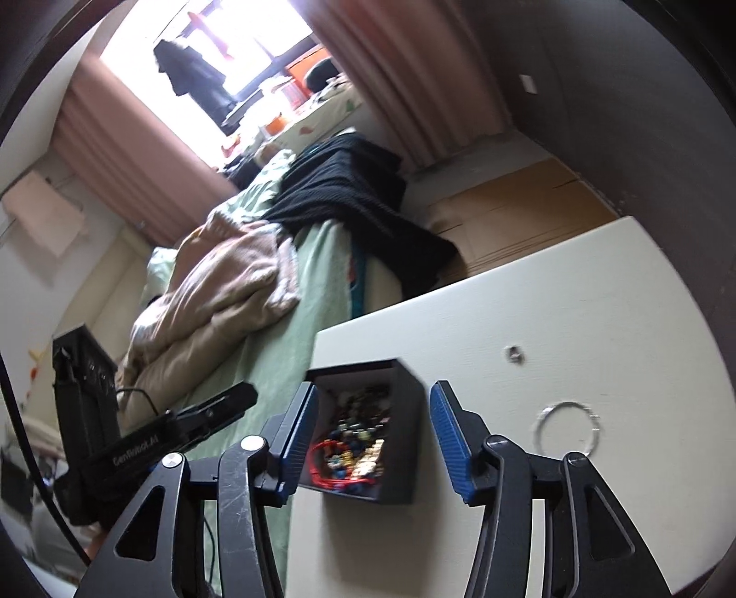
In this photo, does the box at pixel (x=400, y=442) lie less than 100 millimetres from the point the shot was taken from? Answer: no
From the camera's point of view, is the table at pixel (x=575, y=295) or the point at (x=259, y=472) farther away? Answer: the table at pixel (x=575, y=295)
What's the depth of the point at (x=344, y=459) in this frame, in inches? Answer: about 8.8 inches
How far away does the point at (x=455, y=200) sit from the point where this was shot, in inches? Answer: about 44.9 inches
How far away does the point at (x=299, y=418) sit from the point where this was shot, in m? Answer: about 0.094 metres
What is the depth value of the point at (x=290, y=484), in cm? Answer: about 7.1 centimetres
